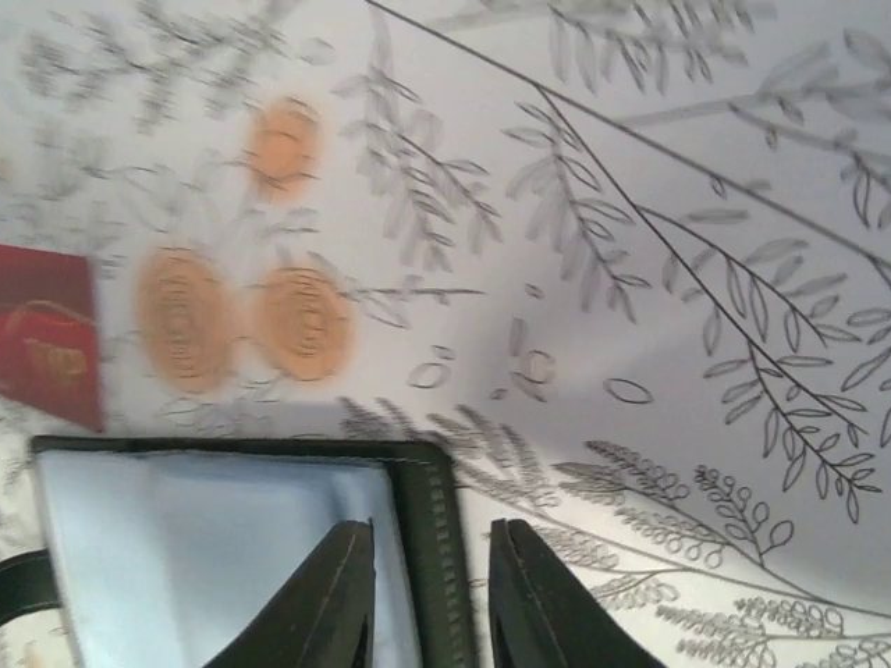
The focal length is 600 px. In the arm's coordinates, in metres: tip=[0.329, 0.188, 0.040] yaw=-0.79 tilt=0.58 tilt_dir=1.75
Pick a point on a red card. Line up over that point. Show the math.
Red card: pixel (24, 298)
Spot straight below the gripper: (504, 495)
Error right in the image ≈ -0.165 m
Error up in the image ≈ 0.037 m
Image right, in the arm's axes = (cos(yaw), sin(yaw)) = (cos(-0.79), sin(-0.79)) = (0.704, -0.710)
Image up, in the arm's axes = (-sin(yaw), cos(yaw)) = (0.710, 0.704)
Move = error right × image right + error up × image up = -0.165 × (0.704, -0.710) + 0.037 × (0.710, 0.704) = (-0.090, 0.143) m
Goal = tip + move = (0.329, 0.188) + (-0.090, 0.143) = (0.239, 0.331) m
Length of the move = √((-0.090)² + 0.143²) = 0.169 m
Lined up before the move (within 0.02 m)? 0.169 ≥ 0.02, so no
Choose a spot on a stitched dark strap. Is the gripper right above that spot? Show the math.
Stitched dark strap: pixel (9, 592)
Spot straight below the gripper: (504, 495)
Error right in the image ≈ -0.169 m
Error up in the image ≈ -0.059 m
Image right, in the arm's axes = (cos(yaw), sin(yaw)) = (cos(-0.79), sin(-0.79)) = (0.704, -0.710)
Image up, in the arm's axes = (-sin(yaw), cos(yaw)) = (0.710, 0.704)
Move = error right × image right + error up × image up = -0.169 × (0.704, -0.710) + (-0.059) × (0.710, 0.704) = (-0.161, 0.078) m
Goal = tip + move = (0.329, 0.188) + (-0.161, 0.078) = (0.168, 0.266) m
Length of the move = √((-0.161)² + 0.078²) = 0.179 m
Lined up (within 0.02 m)? 0.179 ≥ 0.02, so no
